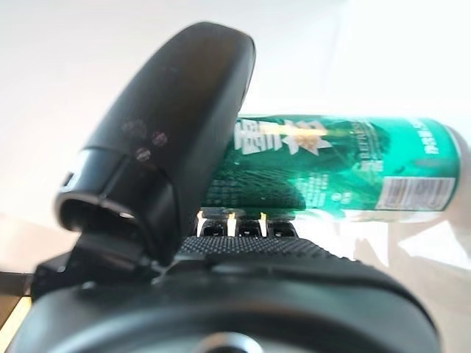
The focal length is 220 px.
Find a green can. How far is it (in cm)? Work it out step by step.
Pixel: (334, 167)
Edges: (330, 217), (332, 116)
Span in pixels = √((332 − 330)² + (217 − 116)²) = 101 px
Actual span ≈ 5.1 cm
Distance = focal length × actual span / span in pixels = 220 × 5.1 / 101 = 11.1 cm
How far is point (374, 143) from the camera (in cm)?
10.6
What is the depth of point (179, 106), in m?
0.061
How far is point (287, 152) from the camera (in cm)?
10.3
